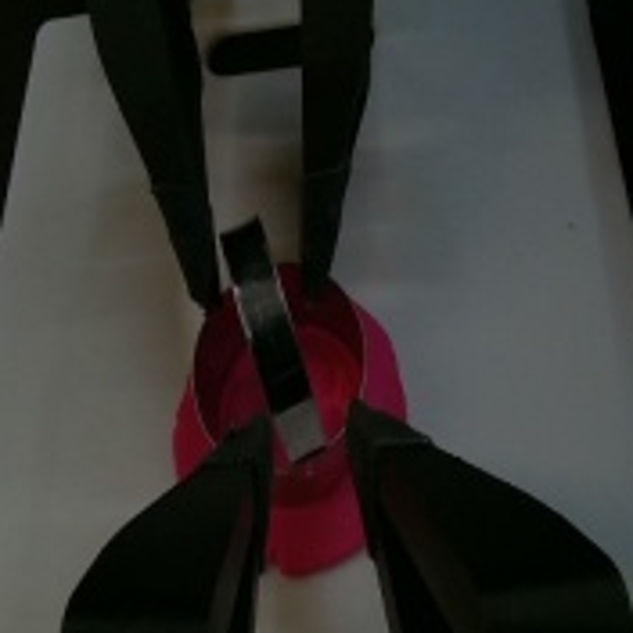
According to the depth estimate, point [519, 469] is 19cm from the camera.
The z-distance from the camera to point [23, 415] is 22cm.
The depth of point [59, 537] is 20cm.
